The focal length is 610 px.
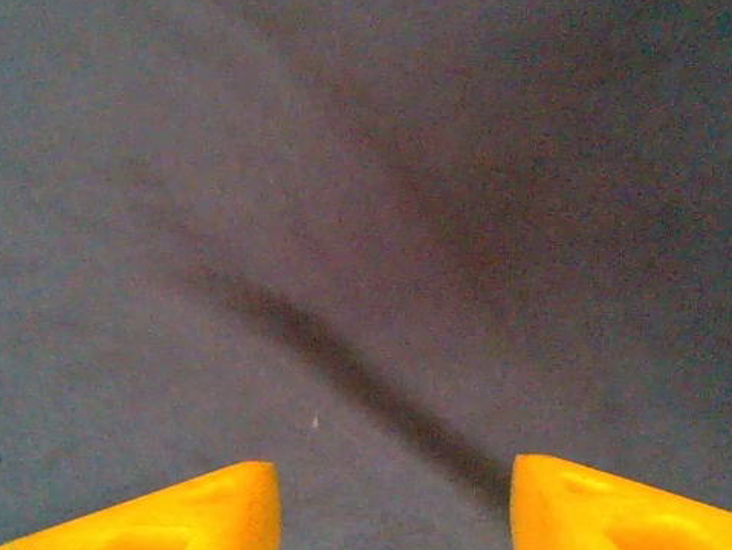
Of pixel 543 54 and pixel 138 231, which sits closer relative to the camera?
pixel 543 54

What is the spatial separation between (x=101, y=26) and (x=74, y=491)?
0.536ft

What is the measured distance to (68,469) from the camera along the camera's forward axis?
0.212 metres

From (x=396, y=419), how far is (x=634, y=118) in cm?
10.1

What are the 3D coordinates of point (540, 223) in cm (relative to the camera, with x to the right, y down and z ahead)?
(4.6, -1.3, 15.7)

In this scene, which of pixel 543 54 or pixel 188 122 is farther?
pixel 188 122

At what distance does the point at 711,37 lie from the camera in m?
0.144

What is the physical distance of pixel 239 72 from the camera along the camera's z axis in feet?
0.634

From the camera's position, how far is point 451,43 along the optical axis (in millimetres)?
168

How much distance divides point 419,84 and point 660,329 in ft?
0.301

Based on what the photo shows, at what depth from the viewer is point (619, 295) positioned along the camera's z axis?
14.9cm

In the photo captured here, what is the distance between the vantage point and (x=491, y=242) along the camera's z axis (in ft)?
0.531

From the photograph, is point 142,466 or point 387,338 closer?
point 387,338

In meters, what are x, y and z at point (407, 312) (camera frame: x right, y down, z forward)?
(0.012, 0.010, 0.169)

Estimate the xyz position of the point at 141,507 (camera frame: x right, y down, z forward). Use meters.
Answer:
(-0.028, 0.029, 0.075)

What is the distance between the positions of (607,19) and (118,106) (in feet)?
0.524

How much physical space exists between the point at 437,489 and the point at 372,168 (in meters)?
0.092

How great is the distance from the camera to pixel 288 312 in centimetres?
18.3

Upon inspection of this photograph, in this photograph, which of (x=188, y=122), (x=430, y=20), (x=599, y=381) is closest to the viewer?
(x=599, y=381)

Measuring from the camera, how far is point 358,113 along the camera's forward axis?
0.178m

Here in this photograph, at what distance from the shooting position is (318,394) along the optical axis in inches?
7.00

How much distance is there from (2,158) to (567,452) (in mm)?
224

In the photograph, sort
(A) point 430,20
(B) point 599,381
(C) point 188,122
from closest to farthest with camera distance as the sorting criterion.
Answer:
(B) point 599,381 → (A) point 430,20 → (C) point 188,122
